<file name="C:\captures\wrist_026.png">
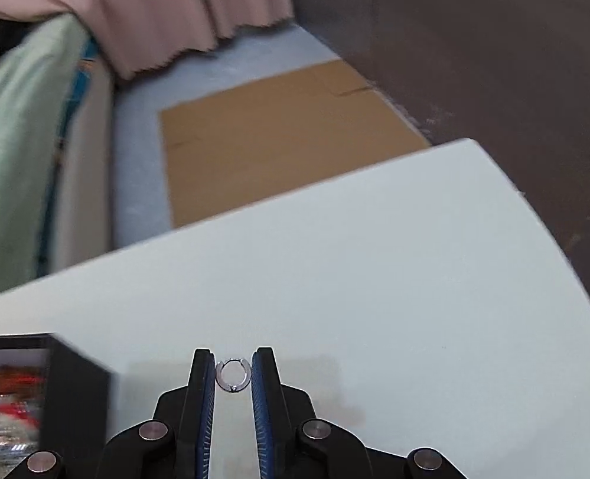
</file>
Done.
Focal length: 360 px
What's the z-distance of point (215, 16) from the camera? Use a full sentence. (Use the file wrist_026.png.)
Point (215, 16) lies at roughly 1242 millimetres from the camera.
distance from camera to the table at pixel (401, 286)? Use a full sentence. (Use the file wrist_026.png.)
The z-distance from the camera to the table at pixel (401, 286) is 193 millimetres.
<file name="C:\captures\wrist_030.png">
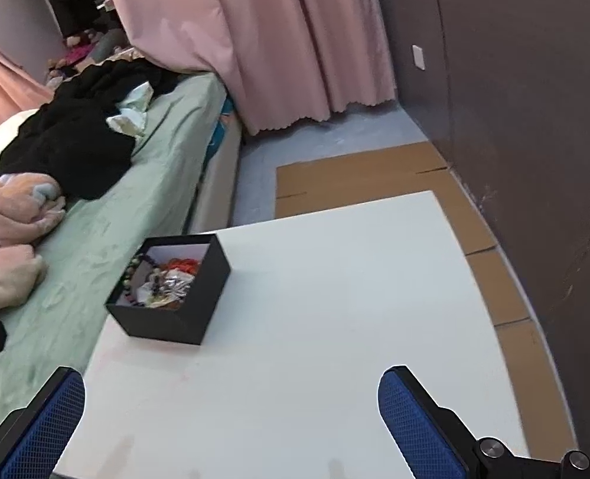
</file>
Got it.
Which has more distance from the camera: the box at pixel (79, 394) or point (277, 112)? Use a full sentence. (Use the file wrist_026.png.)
Comparing point (277, 112) with the box at pixel (79, 394), the object at greater depth is point (277, 112).
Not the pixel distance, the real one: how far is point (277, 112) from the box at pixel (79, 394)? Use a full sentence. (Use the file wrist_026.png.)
The straight-line distance between point (277, 112) and the box at pixel (79, 394) is 1018 millimetres.
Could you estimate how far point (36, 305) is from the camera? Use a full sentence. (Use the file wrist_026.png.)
Point (36, 305) is at a depth of 210 millimetres.
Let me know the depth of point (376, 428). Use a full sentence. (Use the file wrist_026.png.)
In camera coordinates, point (376, 428) has a depth of 152 millimetres.
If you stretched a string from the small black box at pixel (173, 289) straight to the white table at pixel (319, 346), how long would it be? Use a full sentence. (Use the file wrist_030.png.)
The segment joining the small black box at pixel (173, 289) and the white table at pixel (319, 346) has a length of 179 millimetres.
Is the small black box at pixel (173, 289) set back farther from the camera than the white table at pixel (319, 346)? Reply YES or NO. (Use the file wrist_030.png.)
YES
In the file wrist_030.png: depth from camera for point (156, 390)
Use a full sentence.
In camera coordinates, point (156, 390) has a depth of 327 millimetres.
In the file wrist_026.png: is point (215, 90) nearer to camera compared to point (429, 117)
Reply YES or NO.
NO
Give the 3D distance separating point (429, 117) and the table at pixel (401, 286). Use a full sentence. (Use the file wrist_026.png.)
From point (429, 117) to the table at pixel (401, 286) it is 793 millimetres.
